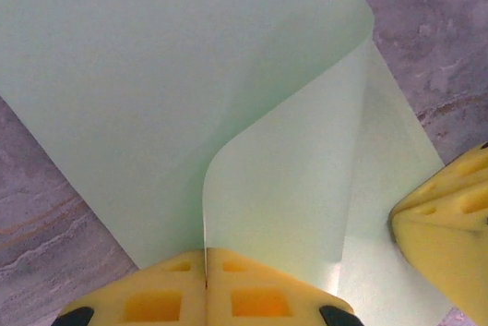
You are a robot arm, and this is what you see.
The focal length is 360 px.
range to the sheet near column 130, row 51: 0.095 meters
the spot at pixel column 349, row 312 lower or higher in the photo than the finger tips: lower
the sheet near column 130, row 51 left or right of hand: left
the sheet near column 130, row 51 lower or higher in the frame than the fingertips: higher
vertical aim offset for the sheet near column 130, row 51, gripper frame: up by 0.050 meters
